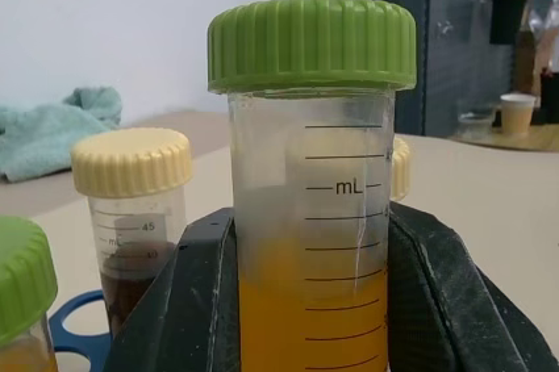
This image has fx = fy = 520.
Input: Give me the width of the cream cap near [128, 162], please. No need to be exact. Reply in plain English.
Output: The breadth of the cream cap near [128, 162] is about 3 cm.
